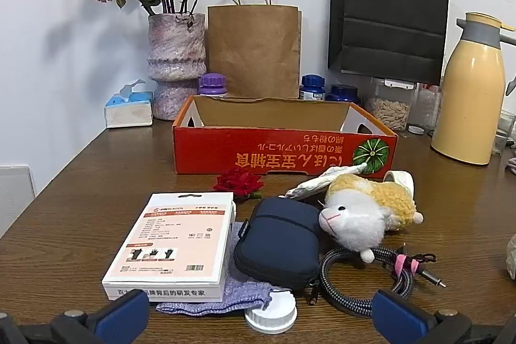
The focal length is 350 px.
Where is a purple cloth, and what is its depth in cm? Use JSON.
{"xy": [244, 291], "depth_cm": 25.7}
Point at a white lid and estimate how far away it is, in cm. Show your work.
Position in the image: (280, 315)
Edge pixels: (254, 329), (294, 300)
Apparent size = √((294 - 254)² + (329 - 300)²) = 49 px
True size ≈ 3.8 cm
Depth = focal length × true size / apparent size = 350 × 3.8 / 49 = 27.1 cm
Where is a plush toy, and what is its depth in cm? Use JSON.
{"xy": [361, 209], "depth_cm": 30.4}
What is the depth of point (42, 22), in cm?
68.3
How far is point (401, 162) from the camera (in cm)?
59.0
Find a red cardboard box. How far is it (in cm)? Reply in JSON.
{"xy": [283, 135], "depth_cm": 46.5}
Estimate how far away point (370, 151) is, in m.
0.488
